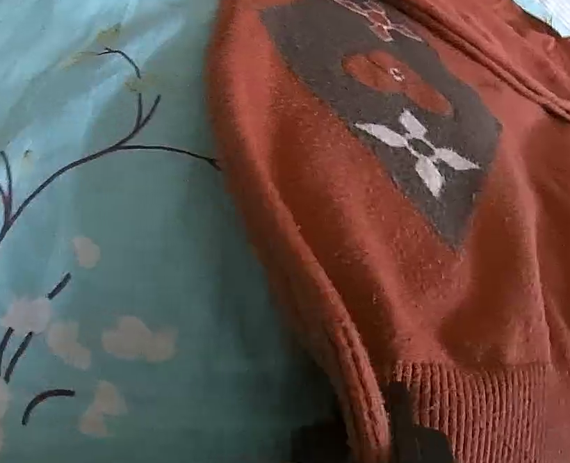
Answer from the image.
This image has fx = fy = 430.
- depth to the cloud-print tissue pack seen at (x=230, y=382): Not in this picture
- spatial distance the rust-orange knit sweater seen at (x=450, y=205) to point (x=452, y=128): 64 mm
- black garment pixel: Black garment not found
